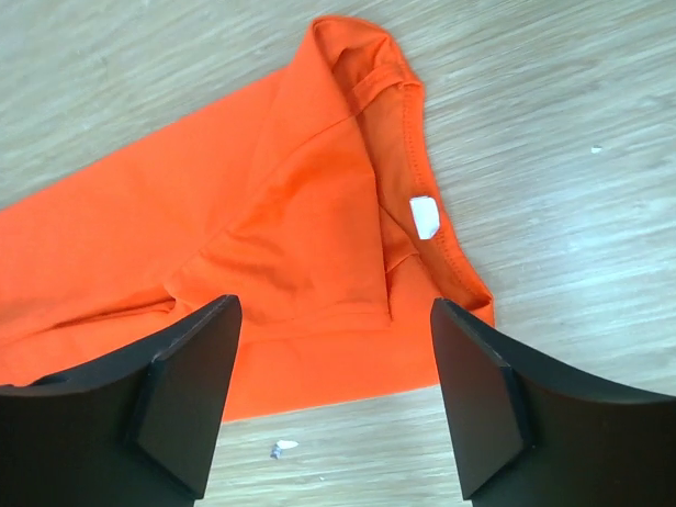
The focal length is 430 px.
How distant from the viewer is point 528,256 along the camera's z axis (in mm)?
260

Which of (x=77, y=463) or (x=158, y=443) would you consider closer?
(x=77, y=463)

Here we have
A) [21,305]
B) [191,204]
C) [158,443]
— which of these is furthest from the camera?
[21,305]

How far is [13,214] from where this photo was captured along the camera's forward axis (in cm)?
37.0

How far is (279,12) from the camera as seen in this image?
0.929ft

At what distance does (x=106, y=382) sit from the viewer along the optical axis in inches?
2.89

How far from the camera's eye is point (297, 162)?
27.3cm

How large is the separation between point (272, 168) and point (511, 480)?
0.241 metres

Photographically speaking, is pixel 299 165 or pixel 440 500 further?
pixel 440 500

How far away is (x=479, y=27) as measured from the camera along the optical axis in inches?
9.90

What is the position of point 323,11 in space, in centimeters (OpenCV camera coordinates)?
(-1.0, -15.6, 27.6)

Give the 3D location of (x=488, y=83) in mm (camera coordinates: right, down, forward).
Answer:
(90, -101, 254)

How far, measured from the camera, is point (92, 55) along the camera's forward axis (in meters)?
0.328

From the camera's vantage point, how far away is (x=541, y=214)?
255 millimetres

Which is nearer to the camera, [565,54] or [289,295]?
[565,54]

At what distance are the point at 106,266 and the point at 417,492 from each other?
295 mm

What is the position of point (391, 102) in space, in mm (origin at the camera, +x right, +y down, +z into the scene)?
(33, -94, 268)

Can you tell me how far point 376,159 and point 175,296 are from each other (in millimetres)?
179

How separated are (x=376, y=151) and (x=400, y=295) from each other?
9.3 centimetres

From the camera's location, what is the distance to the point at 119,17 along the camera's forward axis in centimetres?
31.8

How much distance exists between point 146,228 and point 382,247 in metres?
0.187

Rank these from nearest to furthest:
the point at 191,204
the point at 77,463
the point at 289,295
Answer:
the point at 77,463
the point at 289,295
the point at 191,204

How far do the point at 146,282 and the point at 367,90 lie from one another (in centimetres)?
22.2
